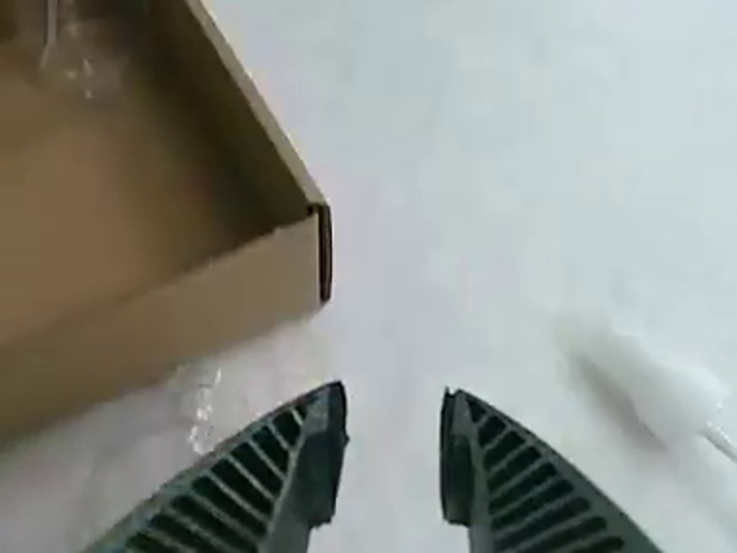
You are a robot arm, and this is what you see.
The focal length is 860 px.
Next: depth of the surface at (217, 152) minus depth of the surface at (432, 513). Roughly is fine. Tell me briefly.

The surface at (217, 152) is 0.07 m farther back.

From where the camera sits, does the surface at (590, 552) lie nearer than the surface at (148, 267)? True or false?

True

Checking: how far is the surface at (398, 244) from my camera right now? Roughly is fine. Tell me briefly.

About 0.29 m.

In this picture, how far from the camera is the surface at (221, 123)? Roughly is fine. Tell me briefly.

Somewhere near 0.29 m.

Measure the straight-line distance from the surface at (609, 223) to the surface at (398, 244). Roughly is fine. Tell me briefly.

Looks like 0.07 m.

